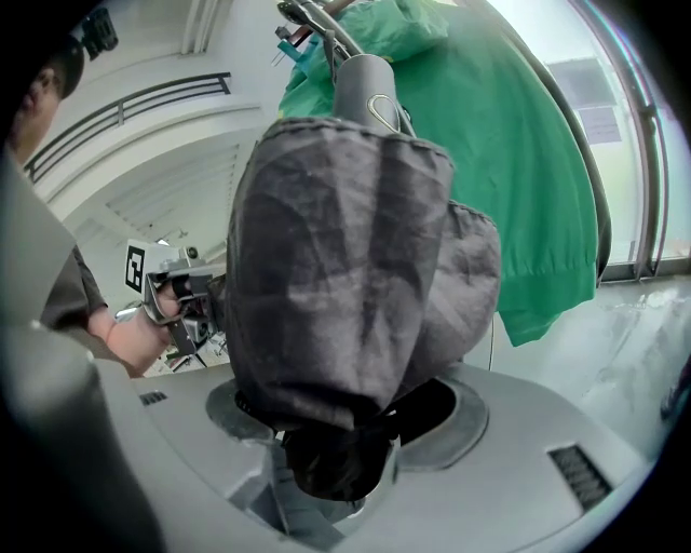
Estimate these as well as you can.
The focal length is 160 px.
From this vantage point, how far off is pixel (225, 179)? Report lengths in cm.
About 232.9 centimeters

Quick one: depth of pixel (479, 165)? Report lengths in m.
About 0.157 meters

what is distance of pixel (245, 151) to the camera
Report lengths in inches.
About 70.9 inches

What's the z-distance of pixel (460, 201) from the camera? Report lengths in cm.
About 19.6 centimeters

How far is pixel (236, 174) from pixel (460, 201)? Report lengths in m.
About 3.383 meters

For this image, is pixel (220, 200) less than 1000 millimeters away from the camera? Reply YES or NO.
NO

